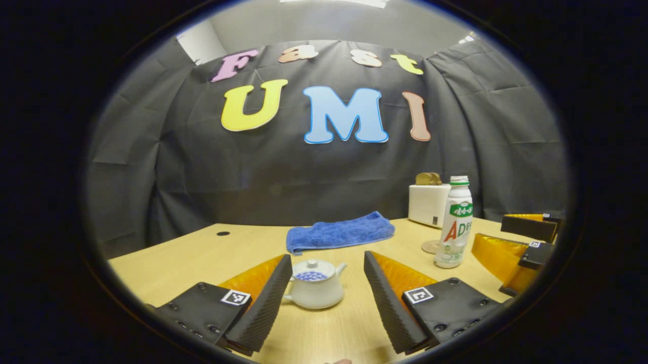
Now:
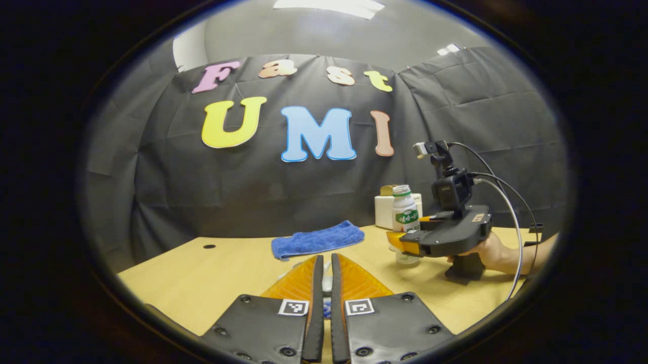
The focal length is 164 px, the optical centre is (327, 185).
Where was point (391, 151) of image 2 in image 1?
[427, 136]
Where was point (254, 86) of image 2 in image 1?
[275, 70]
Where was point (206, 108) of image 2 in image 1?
[226, 94]
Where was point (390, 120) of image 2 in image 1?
[424, 102]
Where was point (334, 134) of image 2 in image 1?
[363, 114]
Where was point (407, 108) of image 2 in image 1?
[441, 92]
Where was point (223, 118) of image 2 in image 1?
[243, 101]
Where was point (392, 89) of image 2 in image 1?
[422, 72]
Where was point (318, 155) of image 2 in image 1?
[345, 137]
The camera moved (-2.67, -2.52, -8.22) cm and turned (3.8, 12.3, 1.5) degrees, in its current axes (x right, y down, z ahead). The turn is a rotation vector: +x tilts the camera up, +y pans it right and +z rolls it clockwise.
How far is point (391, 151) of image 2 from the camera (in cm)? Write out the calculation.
Same point in image 1: (427, 136)
Lens distortion: too large to triangulate
Depth: about 86.3 cm
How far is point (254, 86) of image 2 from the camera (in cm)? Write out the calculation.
Same point in image 1: (275, 70)
Lens distortion: too large to triangulate
Depth: about 70.4 cm
